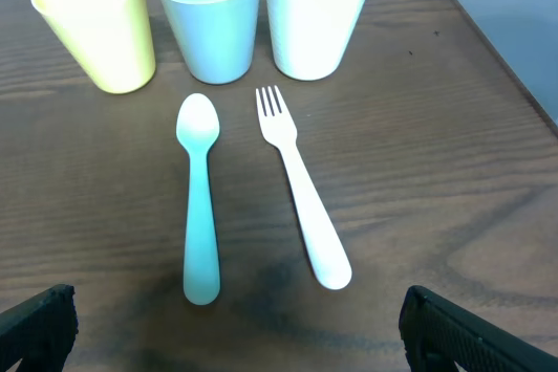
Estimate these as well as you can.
the fork at (329, 261) offset left or right of the gripper (cm; use signs: + is right)	5.9
L/R of the yellow cup at (99, 22) w.r.t. gripper	left
required lateral move for the spoon at (196, 118)	left
the fork at (329, 261) depth estimate (cm)	20.5
the spoon at (196, 118) axial distance ahead of gripper (cm)	18.9
